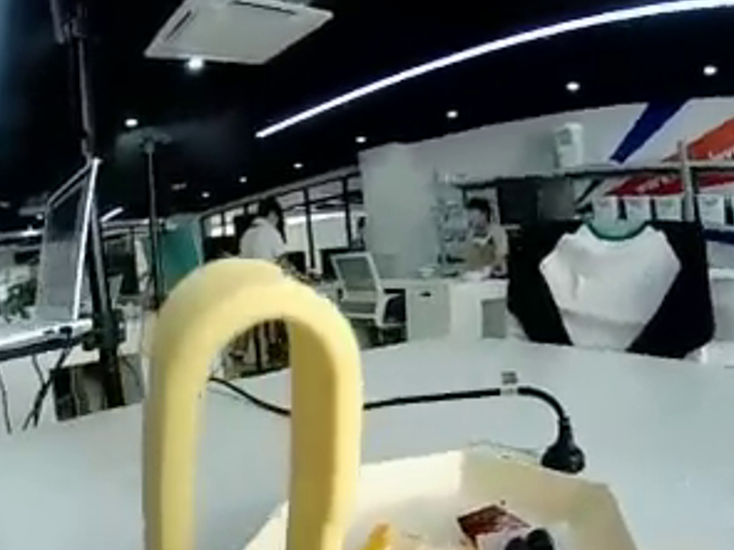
What's the as-the-crow-flies distance from the tray seen at (441, 548) to the spot at (376, 180) (feet)? Leave out the unit. -> 19
Find the distance between the spot at (376, 180) and the camera. [feet] Leave out the unit. -> 20
How far from the camera would you say the spot at (359, 83) is (feet)? Leave out the unit. -> 15
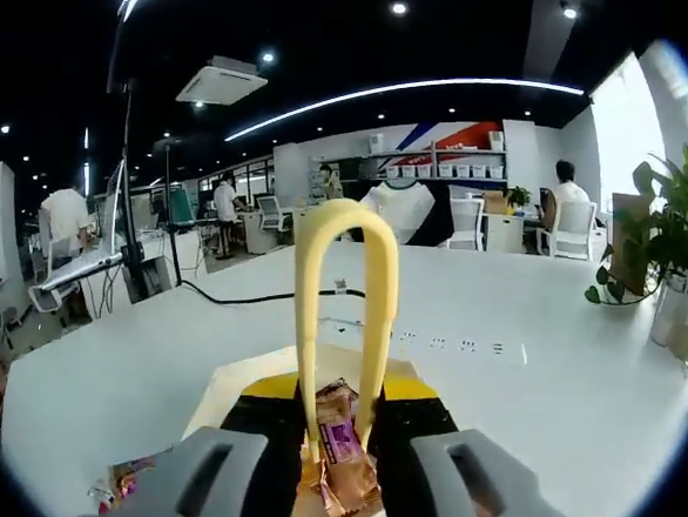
What's the as-the-crow-flies distance from the spot at (517, 119) to the pale paper tray seen at (228, 383) (feet)? Leave out the unit. -> 17
Find the distance between the spot at (353, 169) and the camera. [feet] Leave out the unit. -> 12
How far from the camera would you say the spot at (480, 253) is (feet)? Leave out the unit. -> 2
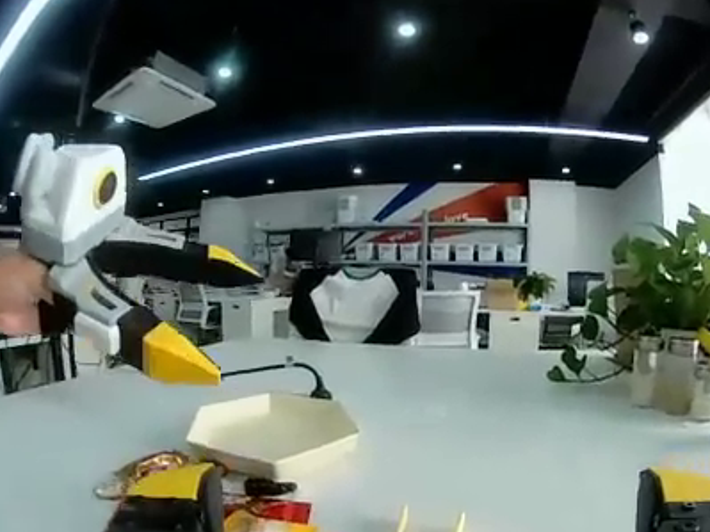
What's the as-the-crow-flies distance from the white table seen at (541, 484) to the cream hexagonal tray seen at (283, 433) (feet)? Leave out the unit. -> 1
Find the distance between the spot at (447, 217) and the camera. [feet] Leave out the unit. -> 17
How far from the camera would you say the white table seen at (541, 484) is (feet)? Leave out the unit. -> 1
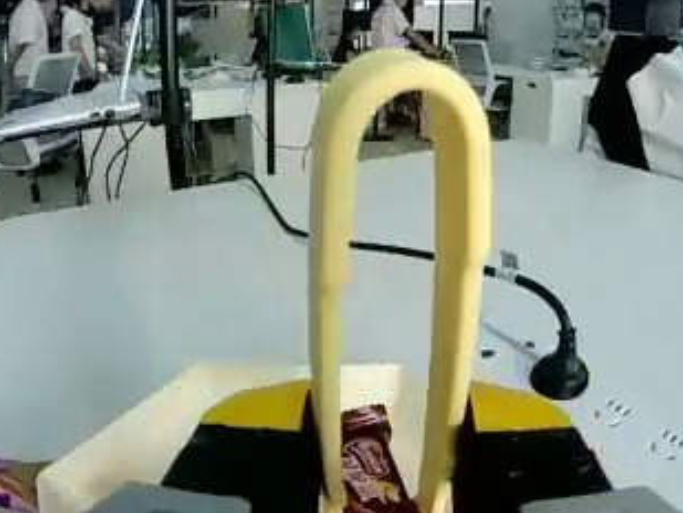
What's the as-the-crow-flies distance from the cream container seen at (118, 454) to the spot at (655, 178) (feet)? Leave out the unit. -> 3
